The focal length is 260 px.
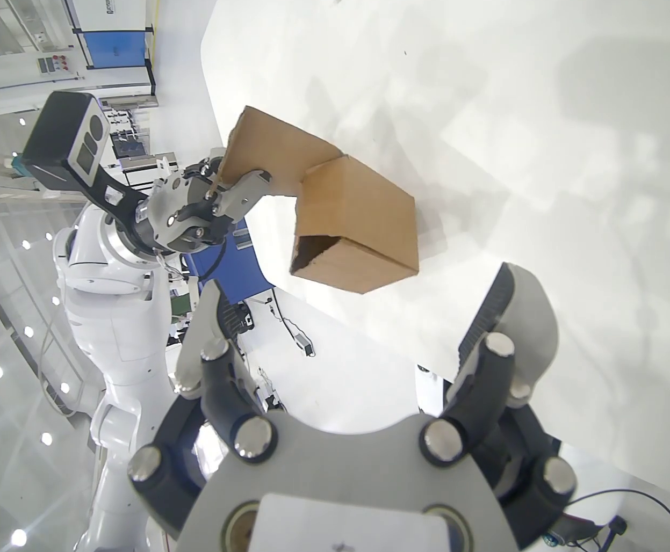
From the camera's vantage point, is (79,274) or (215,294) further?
(79,274)

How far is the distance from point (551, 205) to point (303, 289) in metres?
0.434

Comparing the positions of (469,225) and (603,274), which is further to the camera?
(469,225)

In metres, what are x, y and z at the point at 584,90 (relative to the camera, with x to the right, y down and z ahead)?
(0.141, -0.105, 0.126)

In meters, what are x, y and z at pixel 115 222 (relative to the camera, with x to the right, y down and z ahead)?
(-0.214, -0.053, 0.247)

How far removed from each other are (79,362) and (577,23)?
22.078ft

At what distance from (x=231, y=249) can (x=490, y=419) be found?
4.508 ft

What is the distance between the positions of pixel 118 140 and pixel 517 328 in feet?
21.820

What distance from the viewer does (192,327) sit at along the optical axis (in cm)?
9.5

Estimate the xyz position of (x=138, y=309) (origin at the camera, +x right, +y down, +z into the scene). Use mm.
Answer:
(-247, 42, 326)

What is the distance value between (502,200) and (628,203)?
69 mm

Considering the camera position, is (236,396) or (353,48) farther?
(353,48)

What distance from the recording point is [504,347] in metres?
0.070

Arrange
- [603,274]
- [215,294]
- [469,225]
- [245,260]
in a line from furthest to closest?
1. [245,260]
2. [469,225]
3. [603,274]
4. [215,294]

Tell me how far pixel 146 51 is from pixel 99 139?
6.180 m

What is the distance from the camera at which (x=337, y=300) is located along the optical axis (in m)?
0.437

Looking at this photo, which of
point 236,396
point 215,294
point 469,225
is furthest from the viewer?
point 469,225

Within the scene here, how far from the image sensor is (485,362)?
0.068 metres

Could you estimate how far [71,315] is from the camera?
11.62 inches

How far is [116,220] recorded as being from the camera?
24.4 cm

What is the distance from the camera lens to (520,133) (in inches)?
6.27

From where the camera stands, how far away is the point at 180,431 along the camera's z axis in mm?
74

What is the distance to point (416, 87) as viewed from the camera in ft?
0.668
